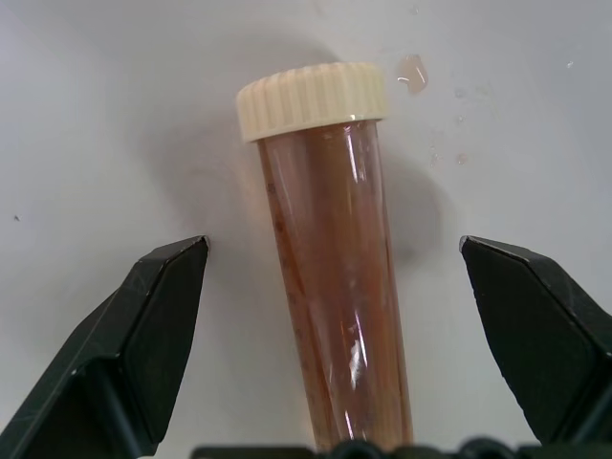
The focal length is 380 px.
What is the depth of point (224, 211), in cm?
10.3
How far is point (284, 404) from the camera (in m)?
0.10
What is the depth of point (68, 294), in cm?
10.1
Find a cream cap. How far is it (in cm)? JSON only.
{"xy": [323, 95], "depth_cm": 7.6}
